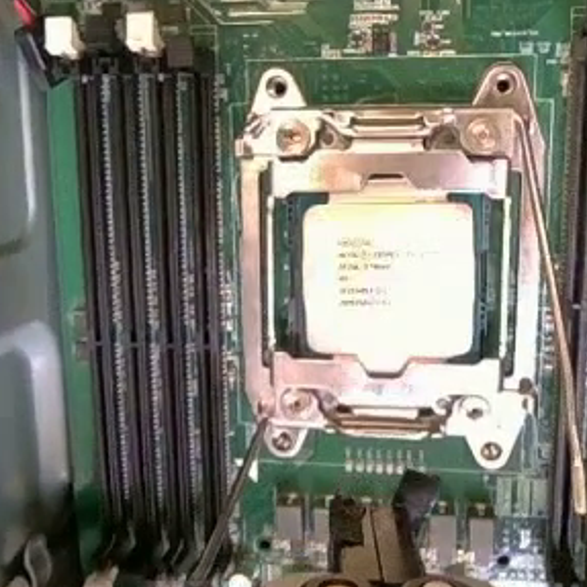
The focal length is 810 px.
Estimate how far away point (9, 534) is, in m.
0.21
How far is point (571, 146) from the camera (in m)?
0.19
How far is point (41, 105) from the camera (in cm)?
21.0
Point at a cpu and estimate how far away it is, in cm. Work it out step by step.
Location: (385, 281)
Endpoints: (303, 285), (475, 285)
Size in the image = 475 − 303 = 172 px
Actual size ≈ 4.3 cm
Distance = focal length × actual size ÷ size in the image = 810 × 4.3 ÷ 172 = 20.2 cm
